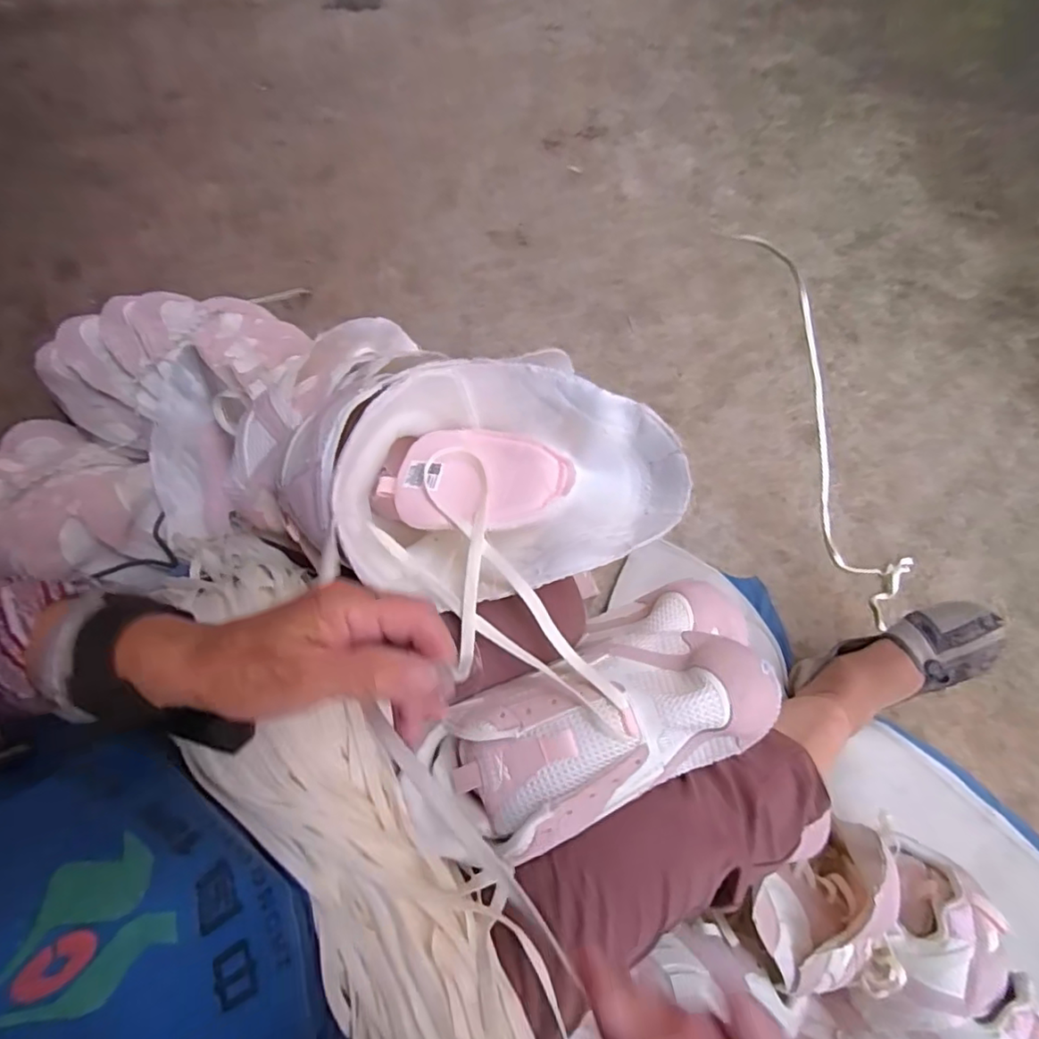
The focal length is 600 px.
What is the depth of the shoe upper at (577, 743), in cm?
38.6
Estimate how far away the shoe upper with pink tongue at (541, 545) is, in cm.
41.7
